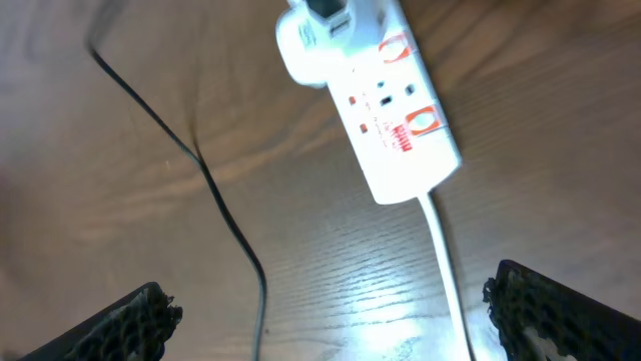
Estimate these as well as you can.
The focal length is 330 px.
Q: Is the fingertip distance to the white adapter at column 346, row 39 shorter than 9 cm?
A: no
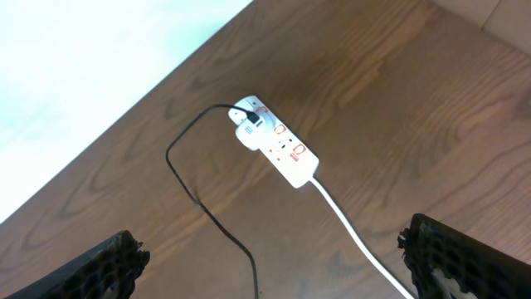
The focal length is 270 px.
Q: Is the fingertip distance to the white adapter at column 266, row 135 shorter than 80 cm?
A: yes
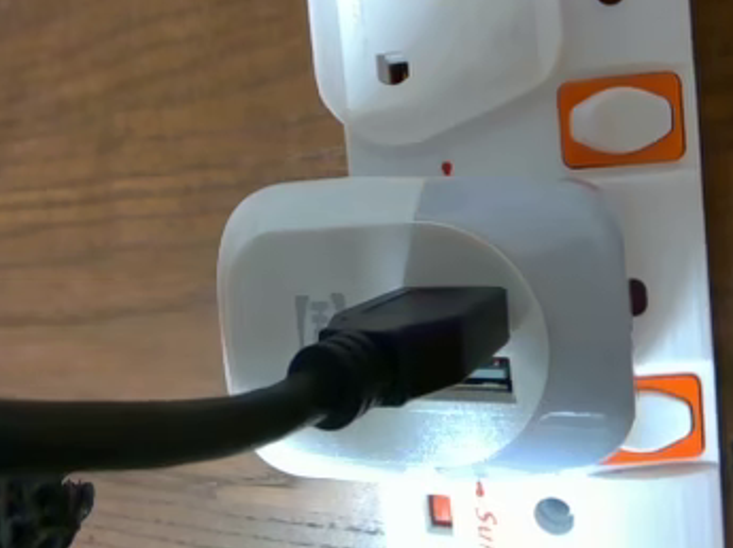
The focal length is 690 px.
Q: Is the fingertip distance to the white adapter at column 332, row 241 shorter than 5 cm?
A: yes
